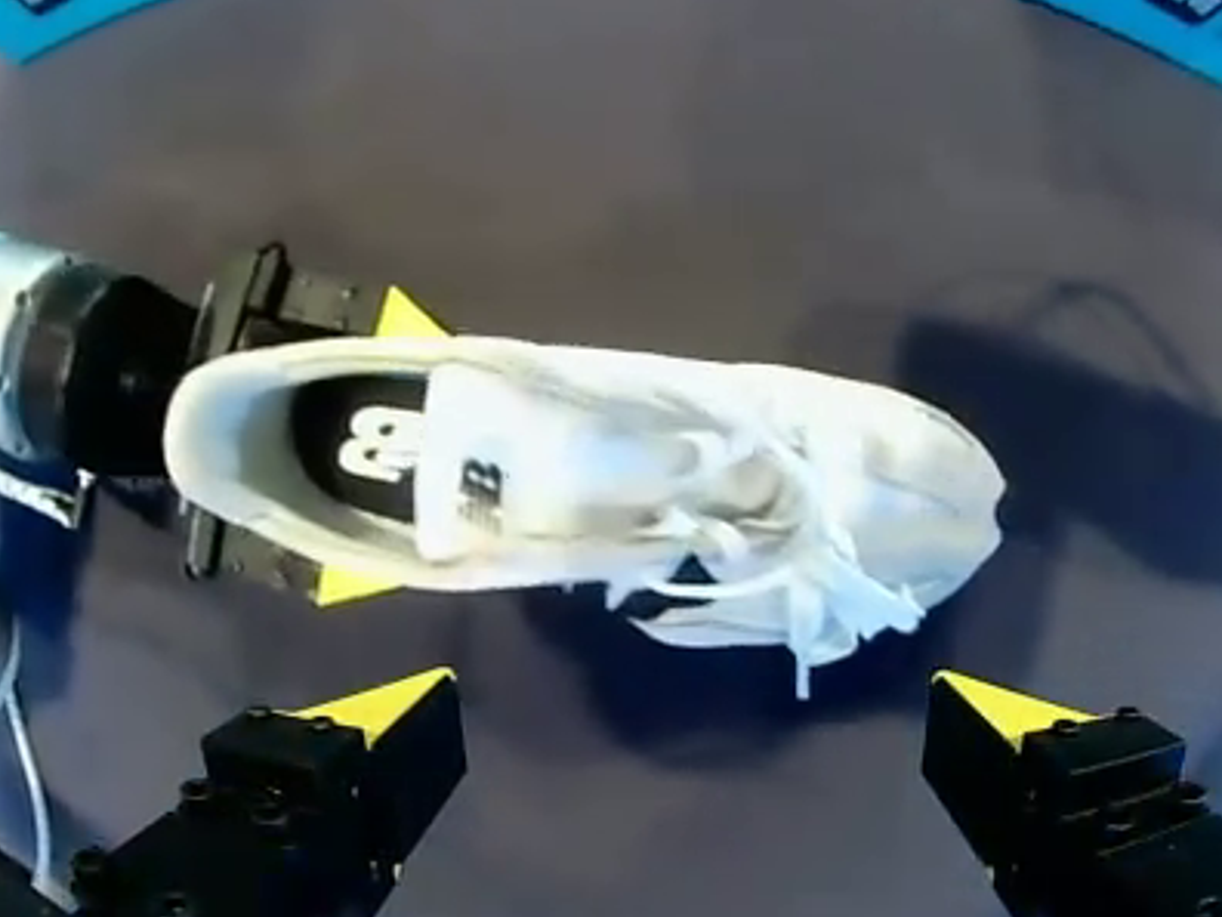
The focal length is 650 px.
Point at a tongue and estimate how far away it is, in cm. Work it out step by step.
Pixel: (519, 461)
Edge pixels: (420, 459), (674, 492)
Size in the image = √((674 - 420)² + (492 - 459)²) = 256 px
Physical size ≈ 6.9 cm
Depth = focal length · physical size / size in the image = 650 · 6.9 / 256 = 17.5 cm
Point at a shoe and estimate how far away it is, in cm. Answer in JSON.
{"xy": [748, 504], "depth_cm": 18.8}
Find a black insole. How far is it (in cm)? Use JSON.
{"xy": [356, 427], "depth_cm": 21.4}
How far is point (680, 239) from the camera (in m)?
0.273
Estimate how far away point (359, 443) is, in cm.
21.5
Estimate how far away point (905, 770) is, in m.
0.274
